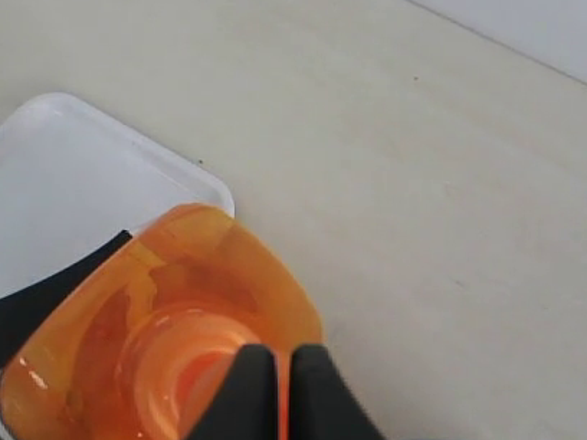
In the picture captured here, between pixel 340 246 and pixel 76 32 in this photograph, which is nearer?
pixel 340 246

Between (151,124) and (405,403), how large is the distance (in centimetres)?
24.3

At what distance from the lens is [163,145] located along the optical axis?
0.458m

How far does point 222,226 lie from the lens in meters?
0.247

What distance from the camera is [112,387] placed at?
227 millimetres

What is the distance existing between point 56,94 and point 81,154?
0.192 ft

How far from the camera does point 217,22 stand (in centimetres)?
50.1

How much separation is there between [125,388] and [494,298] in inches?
8.68

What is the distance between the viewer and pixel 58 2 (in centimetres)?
54.0

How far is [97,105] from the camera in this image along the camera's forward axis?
484 mm

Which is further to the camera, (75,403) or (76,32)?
(76,32)

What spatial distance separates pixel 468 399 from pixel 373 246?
9.7cm

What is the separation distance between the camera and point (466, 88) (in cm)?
43.7

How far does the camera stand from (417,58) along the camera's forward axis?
45.5cm

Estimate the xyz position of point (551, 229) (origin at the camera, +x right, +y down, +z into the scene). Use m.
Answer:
(0.139, 0.005, 0.386)

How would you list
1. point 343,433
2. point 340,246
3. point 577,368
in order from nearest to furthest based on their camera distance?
point 343,433 < point 577,368 < point 340,246

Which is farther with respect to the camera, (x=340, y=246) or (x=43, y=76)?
(x=43, y=76)

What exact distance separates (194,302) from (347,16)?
312mm

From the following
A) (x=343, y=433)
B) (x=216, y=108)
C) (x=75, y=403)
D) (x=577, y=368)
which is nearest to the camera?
(x=343, y=433)

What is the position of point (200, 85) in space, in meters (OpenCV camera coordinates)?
(-0.063, -0.091, 0.477)

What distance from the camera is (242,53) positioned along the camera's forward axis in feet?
1.586

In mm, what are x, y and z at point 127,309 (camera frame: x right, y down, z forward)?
(-54, 29, 231)

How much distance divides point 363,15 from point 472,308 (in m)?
0.219
